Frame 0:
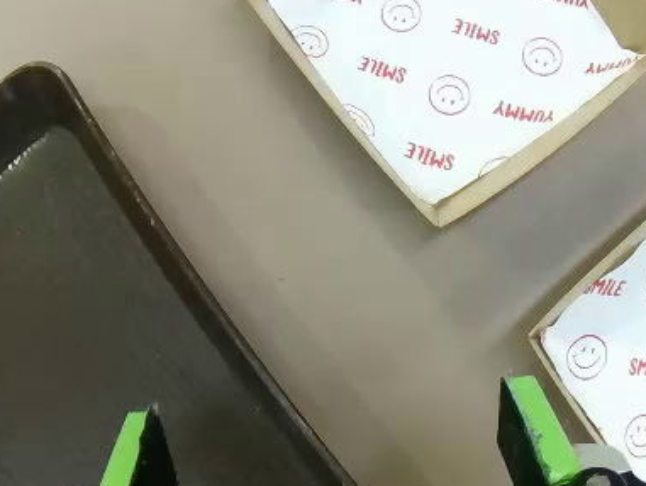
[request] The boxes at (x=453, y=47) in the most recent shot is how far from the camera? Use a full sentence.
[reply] Measured from the camera, the boxes at (x=453, y=47) in the most recent shot is 248 millimetres away.
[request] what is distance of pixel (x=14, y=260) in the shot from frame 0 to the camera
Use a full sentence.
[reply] The distance from the camera to pixel (x=14, y=260) in the shot from frame 0 is 265 millimetres.
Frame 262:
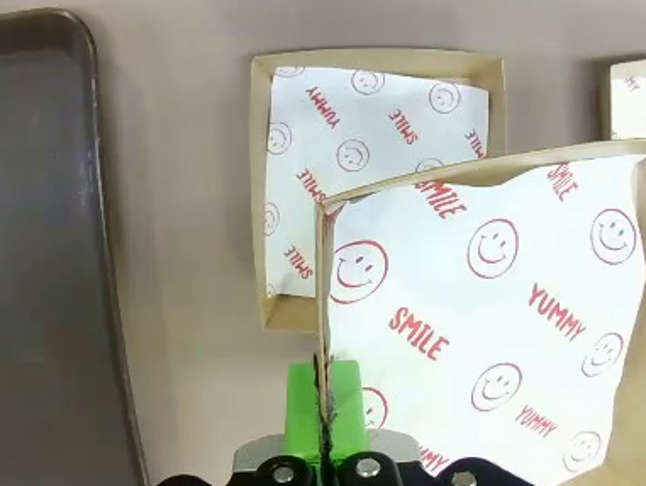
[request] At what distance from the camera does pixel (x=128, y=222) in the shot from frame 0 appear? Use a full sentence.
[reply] From the look of it, pixel (x=128, y=222) in the shot from frame 0 is 258 millimetres from the camera.
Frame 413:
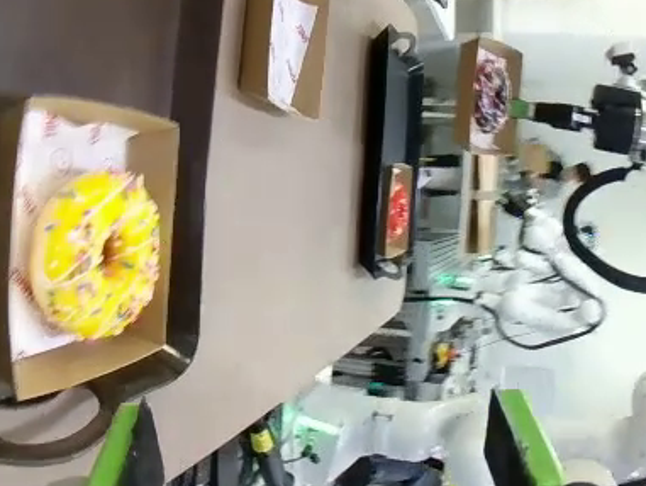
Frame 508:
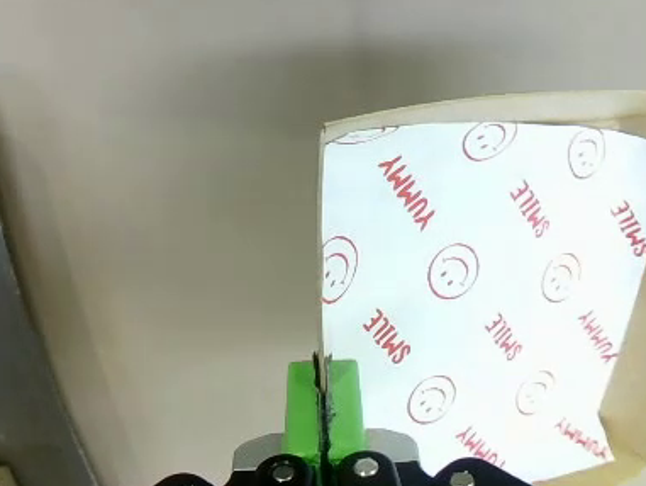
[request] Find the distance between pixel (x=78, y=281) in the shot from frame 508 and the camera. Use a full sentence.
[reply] Pixel (x=78, y=281) in the shot from frame 508 is at a depth of 315 millimetres.
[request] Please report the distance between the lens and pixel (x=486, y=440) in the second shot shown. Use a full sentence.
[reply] Measured from the camera, pixel (x=486, y=440) in the second shot shown is 165 millimetres away.
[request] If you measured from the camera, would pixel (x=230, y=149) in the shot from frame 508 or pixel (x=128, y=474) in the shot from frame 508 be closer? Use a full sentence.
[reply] The nearer to the camera, of pixel (x=230, y=149) in the shot from frame 508 and pixel (x=128, y=474) in the shot from frame 508, is pixel (x=230, y=149) in the shot from frame 508.
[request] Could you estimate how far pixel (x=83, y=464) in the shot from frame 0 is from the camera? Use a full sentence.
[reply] Pixel (x=83, y=464) in the shot from frame 0 lies at roughly 249 millimetres from the camera.
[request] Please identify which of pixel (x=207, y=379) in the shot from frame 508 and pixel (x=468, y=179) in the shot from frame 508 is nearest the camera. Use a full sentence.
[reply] When pixel (x=207, y=379) in the shot from frame 508 and pixel (x=468, y=179) in the shot from frame 508 are compared by distance to the camera, the closer is pixel (x=468, y=179) in the shot from frame 508.
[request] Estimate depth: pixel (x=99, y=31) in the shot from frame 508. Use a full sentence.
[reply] Pixel (x=99, y=31) in the shot from frame 508 sits 280 millimetres from the camera.
